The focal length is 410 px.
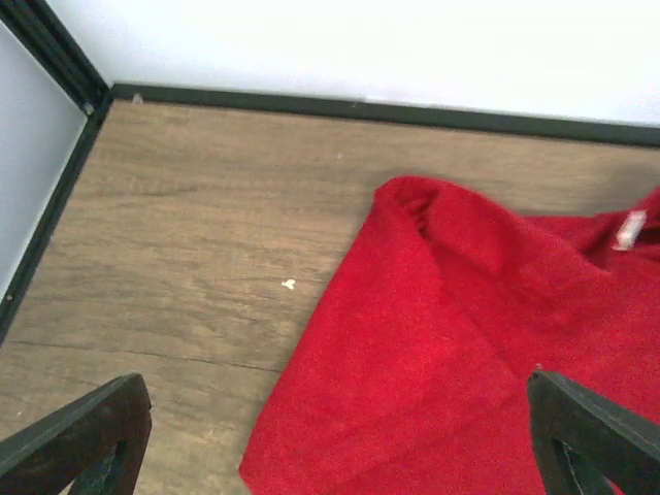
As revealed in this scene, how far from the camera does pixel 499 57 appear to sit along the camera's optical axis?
0.341 metres

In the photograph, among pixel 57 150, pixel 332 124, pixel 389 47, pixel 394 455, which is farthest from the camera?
pixel 57 150

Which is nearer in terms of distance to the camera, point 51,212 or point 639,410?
point 639,410

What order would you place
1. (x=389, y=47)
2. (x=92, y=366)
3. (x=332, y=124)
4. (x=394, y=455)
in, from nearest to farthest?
(x=394, y=455) → (x=92, y=366) → (x=389, y=47) → (x=332, y=124)

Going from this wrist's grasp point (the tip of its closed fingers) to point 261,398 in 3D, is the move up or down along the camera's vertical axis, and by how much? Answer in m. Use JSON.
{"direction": "down", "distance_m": 0.070}

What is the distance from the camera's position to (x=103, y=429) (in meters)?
0.077

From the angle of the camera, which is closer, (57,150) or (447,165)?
(447,165)

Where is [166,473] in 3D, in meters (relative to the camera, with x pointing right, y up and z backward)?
(-0.114, -0.151, -0.271)

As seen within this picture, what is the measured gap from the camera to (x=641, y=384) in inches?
10.93

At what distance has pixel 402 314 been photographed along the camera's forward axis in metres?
0.305

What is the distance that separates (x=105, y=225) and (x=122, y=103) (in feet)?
0.457

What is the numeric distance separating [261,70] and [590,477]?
1.337 ft

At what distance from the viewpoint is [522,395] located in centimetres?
27.8

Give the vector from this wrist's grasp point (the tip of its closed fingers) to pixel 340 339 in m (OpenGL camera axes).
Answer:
(0.004, -0.031, -0.204)

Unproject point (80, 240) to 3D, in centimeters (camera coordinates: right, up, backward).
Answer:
(-21.8, 0.9, -34.5)

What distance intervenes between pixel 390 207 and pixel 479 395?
0.518 ft

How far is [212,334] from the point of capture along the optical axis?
12.09 inches

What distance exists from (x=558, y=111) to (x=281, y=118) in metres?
0.267

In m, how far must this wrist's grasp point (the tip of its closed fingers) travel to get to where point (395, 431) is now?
0.203

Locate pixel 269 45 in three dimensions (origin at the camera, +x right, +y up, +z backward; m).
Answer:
(-0.059, 0.188, -0.368)

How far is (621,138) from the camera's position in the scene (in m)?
0.377

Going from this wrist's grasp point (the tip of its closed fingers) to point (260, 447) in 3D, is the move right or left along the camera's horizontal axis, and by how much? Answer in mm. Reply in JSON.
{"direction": "left", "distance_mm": 51}

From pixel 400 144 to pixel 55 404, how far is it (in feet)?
1.135

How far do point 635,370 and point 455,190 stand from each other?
0.182 metres

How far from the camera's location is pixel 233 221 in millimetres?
345

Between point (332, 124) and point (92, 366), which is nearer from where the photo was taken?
point (92, 366)

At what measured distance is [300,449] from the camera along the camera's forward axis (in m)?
0.271
